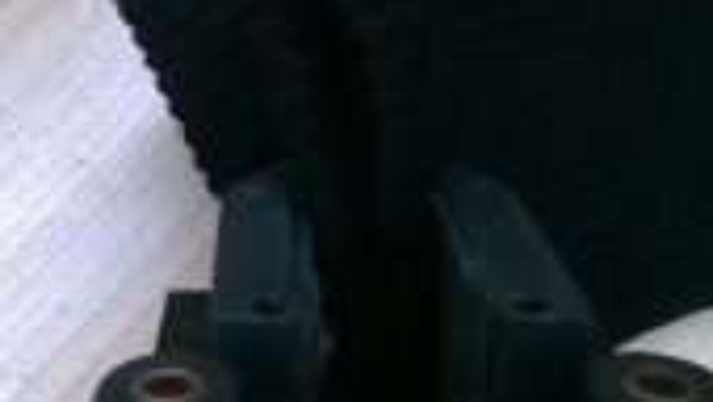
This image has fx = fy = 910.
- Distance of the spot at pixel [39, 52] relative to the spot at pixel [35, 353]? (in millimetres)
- That's roughly 51 mm.
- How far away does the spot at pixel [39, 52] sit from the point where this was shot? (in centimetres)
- It's roughly 15.1 cm from the lens.
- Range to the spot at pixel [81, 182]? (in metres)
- Looks like 0.150 m.
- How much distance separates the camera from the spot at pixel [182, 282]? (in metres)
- Around 0.151 m.
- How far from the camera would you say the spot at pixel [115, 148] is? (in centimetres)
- Maybe 15.1 cm.
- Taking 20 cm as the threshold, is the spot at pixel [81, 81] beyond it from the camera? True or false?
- false
